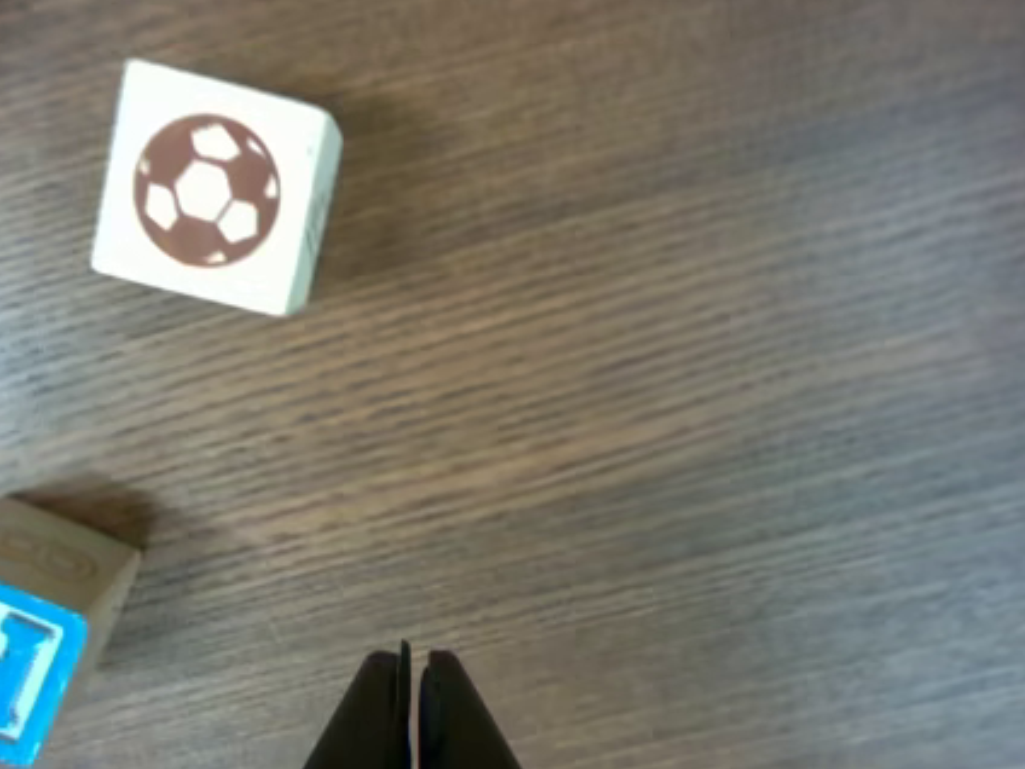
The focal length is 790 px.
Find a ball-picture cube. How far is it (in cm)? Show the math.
Pixel: (223, 151)
Edges: (191, 293), (240, 86)
Apparent size = sqrt((240 - 191)**2 + (293 - 86)**2) = 213 px
Real size ~ 3.0 cm
Distance = focal length * real size / apparent size = 790 * 3.0 / 213 = 11.1 cm
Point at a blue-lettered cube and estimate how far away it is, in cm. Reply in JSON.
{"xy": [15, 584], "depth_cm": 12.4}
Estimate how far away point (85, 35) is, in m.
0.13
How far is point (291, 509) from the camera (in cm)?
15.1
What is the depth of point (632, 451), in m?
0.15
